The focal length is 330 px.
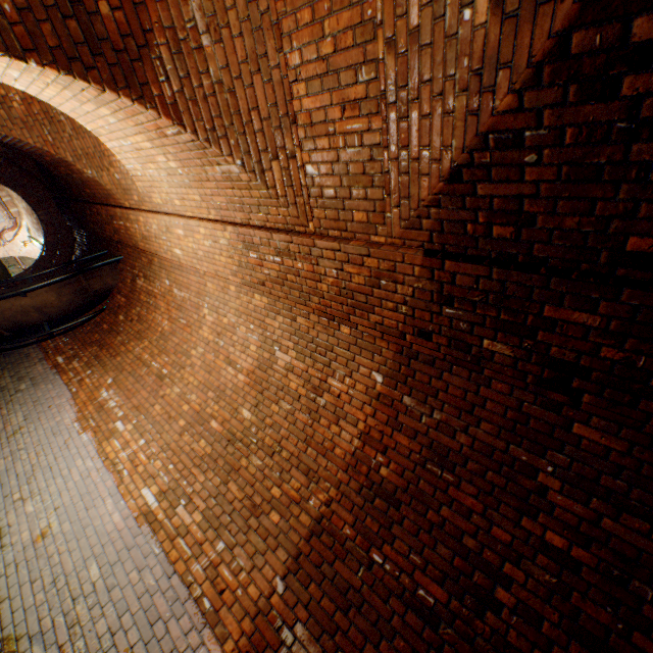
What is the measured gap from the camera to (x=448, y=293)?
2326mm

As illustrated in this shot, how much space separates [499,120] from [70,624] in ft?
17.0

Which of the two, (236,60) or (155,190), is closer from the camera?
(236,60)

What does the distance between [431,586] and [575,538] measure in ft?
3.78

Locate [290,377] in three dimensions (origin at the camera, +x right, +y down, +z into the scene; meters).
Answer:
(-0.46, 0.64, 4.14)

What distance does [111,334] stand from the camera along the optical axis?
24.1 ft

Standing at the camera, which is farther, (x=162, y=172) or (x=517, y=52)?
(x=162, y=172)

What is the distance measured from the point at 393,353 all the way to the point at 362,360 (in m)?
0.39

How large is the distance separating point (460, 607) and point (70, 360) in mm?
8093

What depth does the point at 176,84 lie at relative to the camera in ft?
9.05

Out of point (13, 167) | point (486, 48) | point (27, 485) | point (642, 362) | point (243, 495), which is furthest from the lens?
point (13, 167)

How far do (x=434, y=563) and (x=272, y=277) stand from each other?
316 centimetres

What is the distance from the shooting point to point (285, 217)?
326 cm

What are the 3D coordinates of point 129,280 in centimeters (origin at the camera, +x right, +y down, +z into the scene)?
(-471, -111, 780)

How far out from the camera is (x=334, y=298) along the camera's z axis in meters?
3.23

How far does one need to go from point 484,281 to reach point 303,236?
1696 millimetres

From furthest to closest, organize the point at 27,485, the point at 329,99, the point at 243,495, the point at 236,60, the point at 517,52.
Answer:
the point at 27,485 → the point at 243,495 → the point at 236,60 → the point at 329,99 → the point at 517,52

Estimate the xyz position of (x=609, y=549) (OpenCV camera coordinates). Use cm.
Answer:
(187, 147, 215)

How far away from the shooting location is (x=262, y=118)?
2.74 metres

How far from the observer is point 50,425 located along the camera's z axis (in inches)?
215

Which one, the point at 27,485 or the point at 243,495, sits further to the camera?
the point at 27,485

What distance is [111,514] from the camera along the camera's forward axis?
3.95m

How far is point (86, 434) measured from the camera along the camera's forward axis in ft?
16.9
